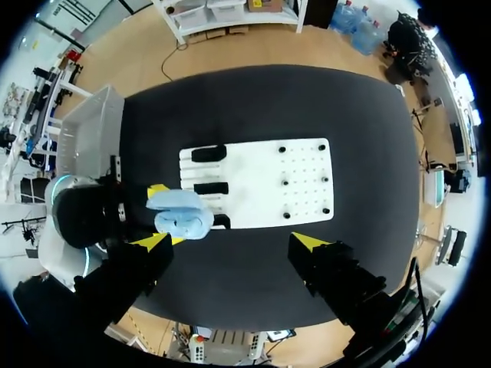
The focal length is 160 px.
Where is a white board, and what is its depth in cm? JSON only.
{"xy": [256, 170], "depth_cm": 29.2}
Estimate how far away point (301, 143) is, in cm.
28.2
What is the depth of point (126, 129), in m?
0.339
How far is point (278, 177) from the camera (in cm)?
28.7
